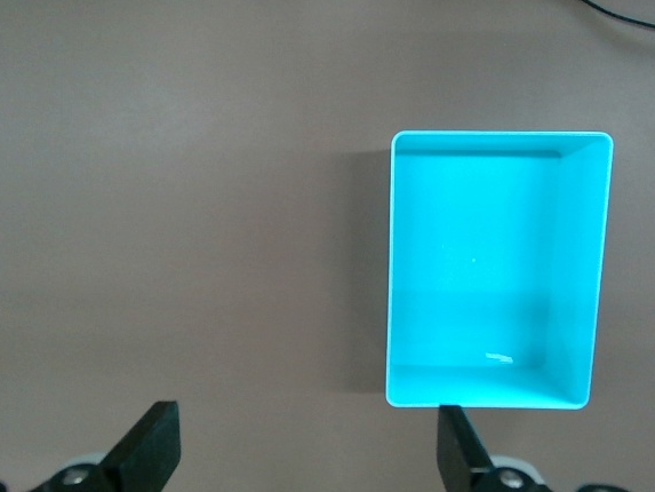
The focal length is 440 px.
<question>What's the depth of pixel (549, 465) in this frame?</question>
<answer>~61.9 cm.</answer>
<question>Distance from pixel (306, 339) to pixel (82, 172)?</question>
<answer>~37.9 cm.</answer>
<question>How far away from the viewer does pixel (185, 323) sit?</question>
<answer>~62.4 cm.</answer>
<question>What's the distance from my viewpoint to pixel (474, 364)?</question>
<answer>~60.9 cm.</answer>
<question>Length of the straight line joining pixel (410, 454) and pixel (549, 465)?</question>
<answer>~20.1 cm.</answer>
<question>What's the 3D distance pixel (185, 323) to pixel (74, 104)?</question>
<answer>~32.6 cm.</answer>
